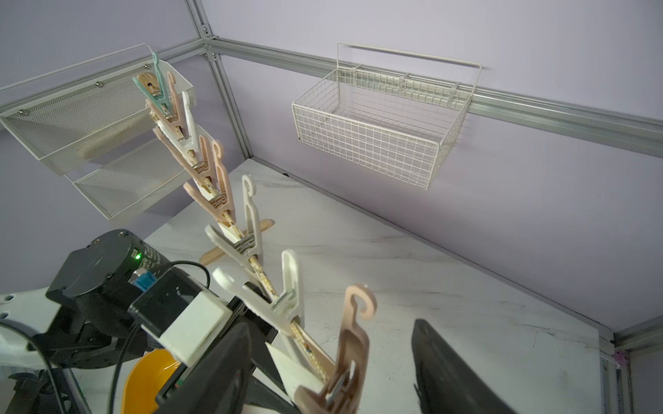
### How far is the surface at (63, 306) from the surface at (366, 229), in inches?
It comes to 23.9in.

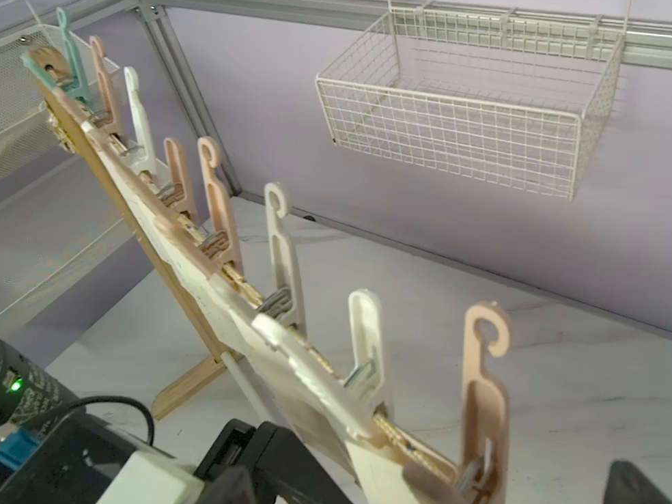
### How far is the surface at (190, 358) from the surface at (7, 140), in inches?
It comes to 13.9in.

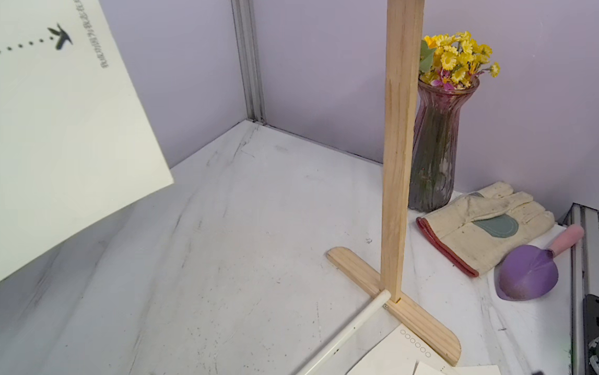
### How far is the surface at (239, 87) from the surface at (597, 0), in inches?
It comes to 27.3in.

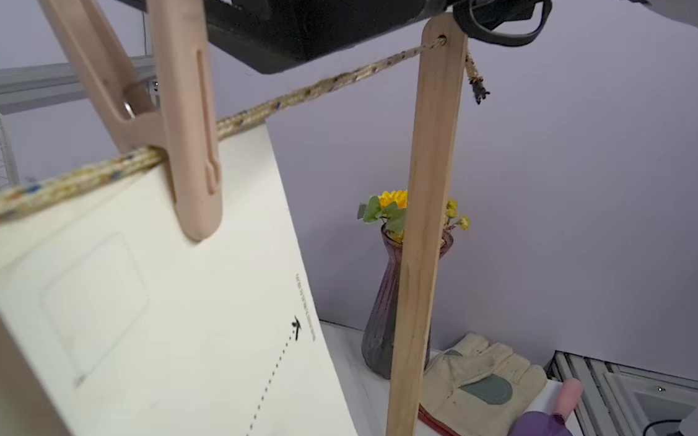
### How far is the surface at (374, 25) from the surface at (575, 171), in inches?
It comes to 23.6in.

